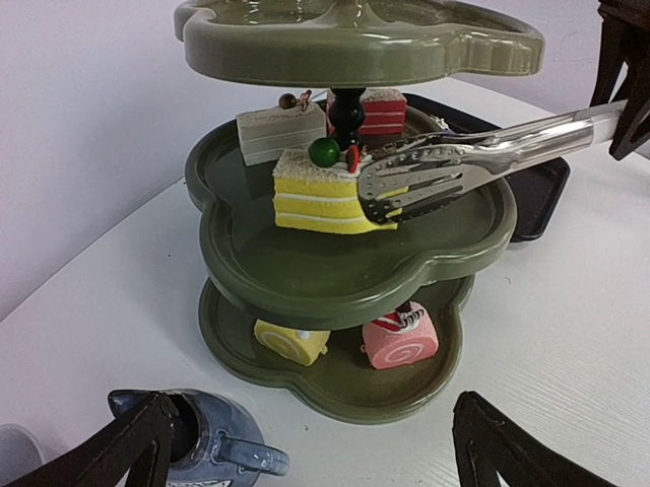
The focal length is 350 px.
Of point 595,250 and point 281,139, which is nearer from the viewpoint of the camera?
point 281,139

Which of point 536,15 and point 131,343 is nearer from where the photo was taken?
point 131,343

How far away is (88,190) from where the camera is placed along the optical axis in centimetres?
40.0

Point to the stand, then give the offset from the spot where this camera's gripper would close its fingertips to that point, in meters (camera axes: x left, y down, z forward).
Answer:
(254, 270), offset (0.033, -0.035, 0.095)

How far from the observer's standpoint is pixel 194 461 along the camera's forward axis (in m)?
0.165

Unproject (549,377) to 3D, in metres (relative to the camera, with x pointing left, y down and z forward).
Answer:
(-0.215, 0.128, 0.250)

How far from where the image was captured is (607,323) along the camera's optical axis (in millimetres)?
276

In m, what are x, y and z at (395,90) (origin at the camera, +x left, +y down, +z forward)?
(-0.070, -0.129, 0.281)

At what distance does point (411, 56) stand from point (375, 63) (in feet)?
0.045

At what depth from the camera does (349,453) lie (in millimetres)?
233

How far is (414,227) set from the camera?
209mm

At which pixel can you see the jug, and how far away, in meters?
(218, 441), 0.179 meters

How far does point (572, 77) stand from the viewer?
22.16 inches

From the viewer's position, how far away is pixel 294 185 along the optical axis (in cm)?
17.8

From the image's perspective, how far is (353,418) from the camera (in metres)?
0.246

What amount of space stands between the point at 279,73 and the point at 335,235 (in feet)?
0.406

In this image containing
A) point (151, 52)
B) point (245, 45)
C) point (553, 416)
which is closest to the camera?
point (245, 45)

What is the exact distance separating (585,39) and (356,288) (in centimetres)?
77.3

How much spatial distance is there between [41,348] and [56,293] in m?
0.080

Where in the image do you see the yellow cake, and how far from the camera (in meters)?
(311,199), 0.179 meters
